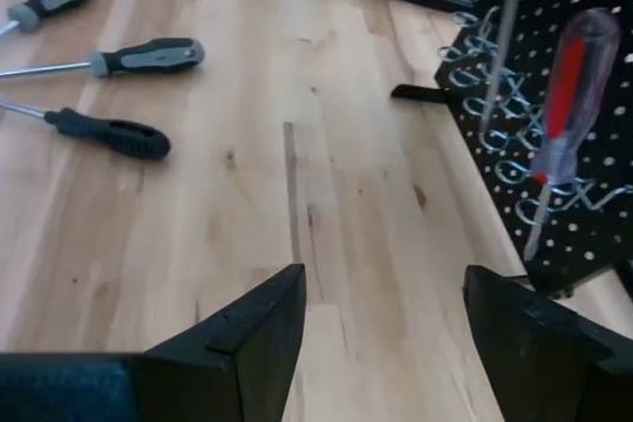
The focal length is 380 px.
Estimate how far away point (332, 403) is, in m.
0.253
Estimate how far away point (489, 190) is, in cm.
37.0
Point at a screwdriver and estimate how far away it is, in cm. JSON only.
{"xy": [590, 36], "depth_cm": 21.2}
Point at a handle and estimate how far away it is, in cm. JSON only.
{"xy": [131, 138], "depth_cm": 29.6}
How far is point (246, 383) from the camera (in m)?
0.061
